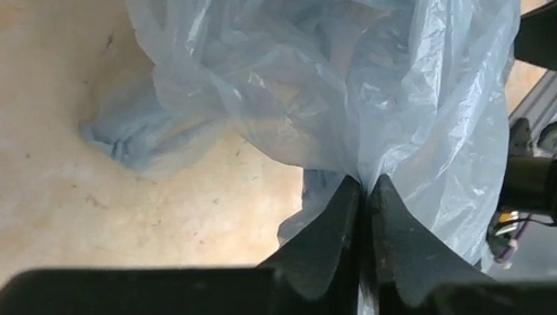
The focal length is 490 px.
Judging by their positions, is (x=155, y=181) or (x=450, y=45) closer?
(x=450, y=45)

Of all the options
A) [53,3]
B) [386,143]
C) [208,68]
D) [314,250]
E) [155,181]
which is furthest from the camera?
[155,181]

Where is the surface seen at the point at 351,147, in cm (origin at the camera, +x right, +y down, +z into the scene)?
(2.1, -0.3, 13.7)

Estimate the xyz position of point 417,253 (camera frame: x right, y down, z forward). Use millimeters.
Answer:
(24, 17, 84)

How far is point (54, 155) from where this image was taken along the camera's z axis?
8.70 inches

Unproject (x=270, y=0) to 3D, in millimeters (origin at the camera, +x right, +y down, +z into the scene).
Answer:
(-2, -50, 155)

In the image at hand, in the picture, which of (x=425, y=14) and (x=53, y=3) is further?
(x=53, y=3)

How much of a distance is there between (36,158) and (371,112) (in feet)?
0.479

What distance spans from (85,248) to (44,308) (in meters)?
0.211

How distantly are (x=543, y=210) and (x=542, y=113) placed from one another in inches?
8.03

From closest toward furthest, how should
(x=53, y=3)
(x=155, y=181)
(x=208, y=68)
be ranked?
(x=208, y=68)
(x=53, y=3)
(x=155, y=181)

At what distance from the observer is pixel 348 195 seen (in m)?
0.122

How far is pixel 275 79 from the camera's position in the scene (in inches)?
5.99

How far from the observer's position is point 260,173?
0.297 m

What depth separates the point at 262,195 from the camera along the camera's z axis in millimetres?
299

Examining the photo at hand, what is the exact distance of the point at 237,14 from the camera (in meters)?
0.159

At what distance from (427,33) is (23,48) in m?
0.158

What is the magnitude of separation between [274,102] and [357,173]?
0.036 m

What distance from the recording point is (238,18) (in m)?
0.159

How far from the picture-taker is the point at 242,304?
3.4 cm

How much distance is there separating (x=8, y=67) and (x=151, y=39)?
69 mm

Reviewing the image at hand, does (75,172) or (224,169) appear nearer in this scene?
(75,172)

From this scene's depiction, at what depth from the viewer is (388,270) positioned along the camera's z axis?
77 mm
